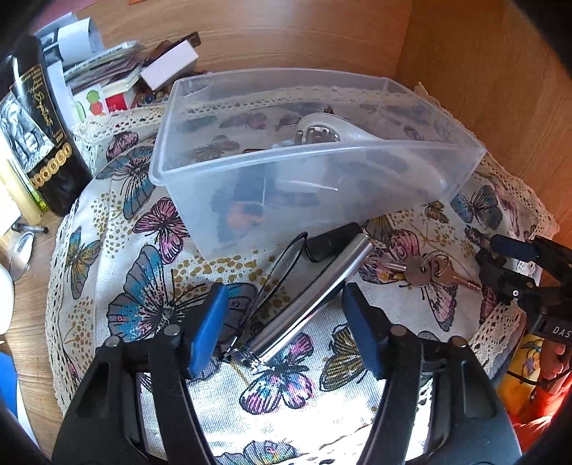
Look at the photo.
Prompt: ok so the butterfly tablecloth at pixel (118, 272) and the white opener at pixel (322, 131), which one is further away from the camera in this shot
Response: The white opener.

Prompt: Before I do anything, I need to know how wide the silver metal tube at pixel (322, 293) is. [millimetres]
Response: 13 mm.

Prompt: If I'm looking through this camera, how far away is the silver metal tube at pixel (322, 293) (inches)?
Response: 4.4 in.

